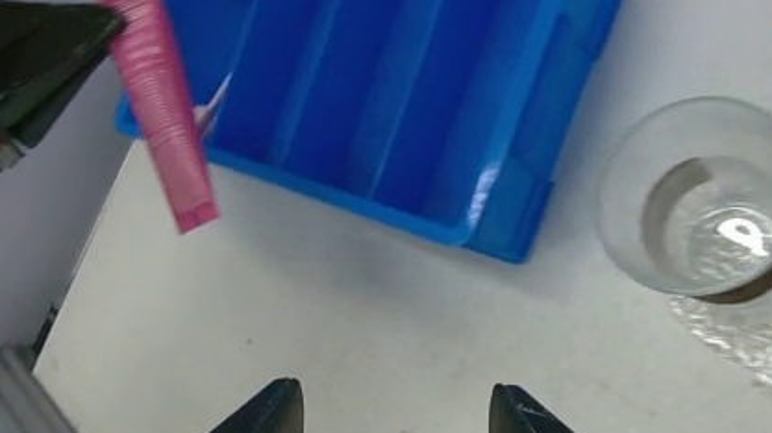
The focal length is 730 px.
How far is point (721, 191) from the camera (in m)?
0.372
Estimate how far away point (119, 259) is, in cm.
69.1
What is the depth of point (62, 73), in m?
0.353
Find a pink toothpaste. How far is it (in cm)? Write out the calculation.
Location: (145, 50)
Opposite edges: (127, 86), (182, 69)
Span in the image = sqrt((182 - 127)**2 + (86 - 69)**2) = 58 px
True span ~ 2.8 cm
Distance from the camera = focal length * true span / span in the image = 730 * 2.8 / 58 = 35.2 cm
